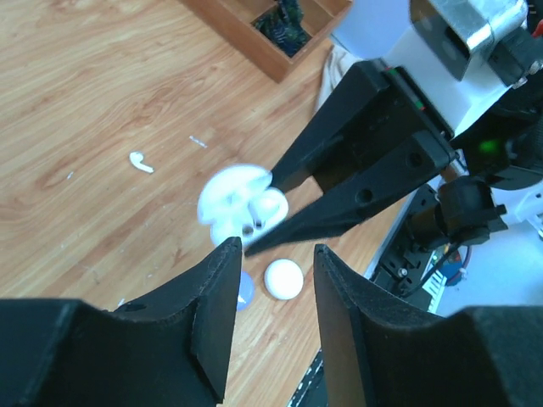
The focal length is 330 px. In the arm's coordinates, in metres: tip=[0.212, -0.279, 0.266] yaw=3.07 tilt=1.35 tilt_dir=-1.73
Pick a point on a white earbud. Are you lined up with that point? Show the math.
White earbud: pixel (137, 157)
Where the gripper would land if lowered vertically: (188, 315)
Offset right in the picture ≈ -0.089 m
Offset up in the picture ≈ 0.176 m
Picture right, in the arm's axes = (cos(yaw), sin(yaw)) = (cos(3.07), sin(3.07)) = (-0.997, 0.072)
Picture up, in the arm's axes = (-sin(yaw), cos(yaw)) = (-0.072, -0.997)
Move = offset right × picture right + offset up × picture up = -0.089 × (-0.997, 0.072) + 0.176 × (-0.072, -0.997) = (0.076, -0.182) m
Target = tip + move = (0.212, -0.279) + (0.076, -0.182) = (0.288, -0.461) m
Length of the move = √(0.076² + (-0.182)²) = 0.197 m
Lined up (within 0.02 m)? 0.197 ≥ 0.02, so no
